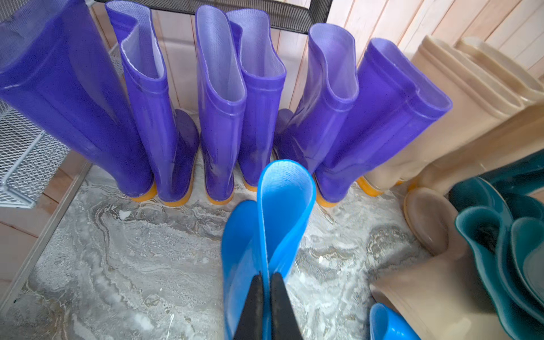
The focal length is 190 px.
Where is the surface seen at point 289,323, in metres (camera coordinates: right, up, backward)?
(0.008, -0.046, -0.063)

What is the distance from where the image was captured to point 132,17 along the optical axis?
20.1 cm

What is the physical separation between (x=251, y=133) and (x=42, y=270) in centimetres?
38.3

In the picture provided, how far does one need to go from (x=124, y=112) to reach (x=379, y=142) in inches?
14.35

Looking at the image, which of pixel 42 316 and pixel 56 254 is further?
pixel 56 254

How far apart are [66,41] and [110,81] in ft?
0.202

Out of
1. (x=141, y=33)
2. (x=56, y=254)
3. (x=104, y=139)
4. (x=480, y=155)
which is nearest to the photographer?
(x=141, y=33)

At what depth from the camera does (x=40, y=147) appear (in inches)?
8.82

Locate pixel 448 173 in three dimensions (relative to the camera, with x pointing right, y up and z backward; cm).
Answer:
(36.8, 0.1, -38.5)

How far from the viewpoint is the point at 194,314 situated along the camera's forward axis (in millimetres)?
295

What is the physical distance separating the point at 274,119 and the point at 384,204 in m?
0.361

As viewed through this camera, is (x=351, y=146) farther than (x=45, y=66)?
Yes

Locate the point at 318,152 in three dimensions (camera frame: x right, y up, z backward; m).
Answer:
(0.075, 0.029, -0.278)

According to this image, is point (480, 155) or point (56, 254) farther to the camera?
point (480, 155)

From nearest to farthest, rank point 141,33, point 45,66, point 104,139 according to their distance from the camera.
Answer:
point 45,66 → point 141,33 → point 104,139

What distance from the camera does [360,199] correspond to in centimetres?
44.2

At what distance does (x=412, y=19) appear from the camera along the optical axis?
406mm

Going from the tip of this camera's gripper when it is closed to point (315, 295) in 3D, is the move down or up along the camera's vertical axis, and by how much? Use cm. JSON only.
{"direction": "down", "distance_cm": 14.6}

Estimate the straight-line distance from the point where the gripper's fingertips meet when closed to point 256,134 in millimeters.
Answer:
193

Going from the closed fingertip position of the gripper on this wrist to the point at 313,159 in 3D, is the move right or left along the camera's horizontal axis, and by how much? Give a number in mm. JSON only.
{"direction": "right", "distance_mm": 73}

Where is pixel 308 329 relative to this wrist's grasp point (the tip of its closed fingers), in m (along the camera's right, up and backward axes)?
(0.066, -0.181, -0.207)

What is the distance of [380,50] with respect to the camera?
0.260 m

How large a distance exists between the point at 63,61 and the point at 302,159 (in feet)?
0.993

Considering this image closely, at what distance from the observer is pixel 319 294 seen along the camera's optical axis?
1.083ft

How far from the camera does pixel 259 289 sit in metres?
0.080

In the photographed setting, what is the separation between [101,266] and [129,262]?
4.2 cm

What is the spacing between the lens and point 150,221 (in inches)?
14.10
